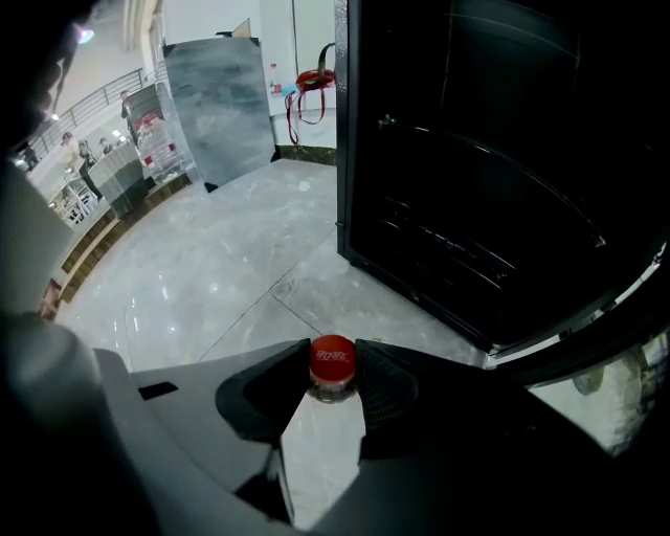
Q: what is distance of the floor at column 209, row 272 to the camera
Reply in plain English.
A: From the lens, the floor at column 209, row 272 is about 35.0 centimetres away.
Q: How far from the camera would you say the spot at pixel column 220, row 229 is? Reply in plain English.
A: The spot at pixel column 220, row 229 is at a depth of 46.3 centimetres.
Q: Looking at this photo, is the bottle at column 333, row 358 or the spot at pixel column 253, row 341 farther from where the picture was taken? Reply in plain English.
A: In this photo, of the bottle at column 333, row 358 and the spot at pixel column 253, row 341, the more distant one is the spot at pixel column 253, row 341.
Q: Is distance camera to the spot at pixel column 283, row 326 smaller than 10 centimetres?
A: No
